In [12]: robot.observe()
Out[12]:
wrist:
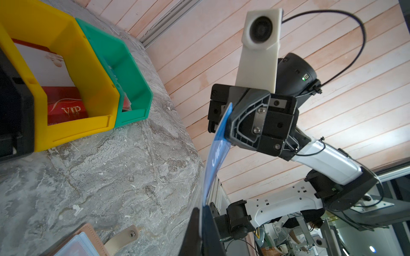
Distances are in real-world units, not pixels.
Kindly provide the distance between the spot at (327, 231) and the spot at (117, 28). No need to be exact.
117 cm
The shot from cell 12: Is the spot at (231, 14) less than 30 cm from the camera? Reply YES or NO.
NO
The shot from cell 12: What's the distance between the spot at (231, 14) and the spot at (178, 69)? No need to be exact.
32 cm
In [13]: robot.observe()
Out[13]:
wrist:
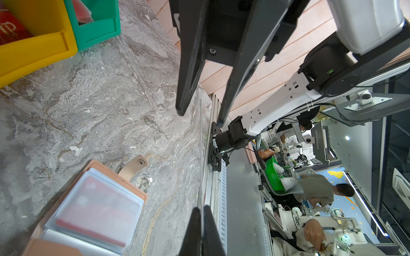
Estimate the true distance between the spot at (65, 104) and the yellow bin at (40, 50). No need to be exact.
6 cm
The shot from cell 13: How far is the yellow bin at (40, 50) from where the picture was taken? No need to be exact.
16 cm
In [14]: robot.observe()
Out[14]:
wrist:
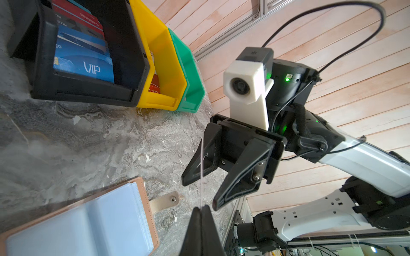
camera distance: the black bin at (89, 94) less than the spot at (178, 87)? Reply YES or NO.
YES
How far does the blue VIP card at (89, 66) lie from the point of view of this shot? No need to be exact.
20 cm
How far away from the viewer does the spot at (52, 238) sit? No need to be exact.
13 cm
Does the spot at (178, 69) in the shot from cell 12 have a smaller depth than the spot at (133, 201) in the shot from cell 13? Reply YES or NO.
NO
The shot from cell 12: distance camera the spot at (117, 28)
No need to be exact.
53 cm
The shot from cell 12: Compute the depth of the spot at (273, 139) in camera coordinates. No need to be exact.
17 cm
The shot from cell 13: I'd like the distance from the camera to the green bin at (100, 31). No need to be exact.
24 cm
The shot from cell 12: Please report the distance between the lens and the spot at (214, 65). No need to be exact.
69 cm
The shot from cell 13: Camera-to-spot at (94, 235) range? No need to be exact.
17 cm
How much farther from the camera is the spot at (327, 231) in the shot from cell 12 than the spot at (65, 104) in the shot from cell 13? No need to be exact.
43 cm
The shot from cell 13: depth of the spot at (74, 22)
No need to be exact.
19 cm
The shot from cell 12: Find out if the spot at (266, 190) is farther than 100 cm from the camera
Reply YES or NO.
NO
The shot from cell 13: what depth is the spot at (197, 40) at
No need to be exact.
9 cm
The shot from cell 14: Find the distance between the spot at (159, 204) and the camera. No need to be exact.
24 cm
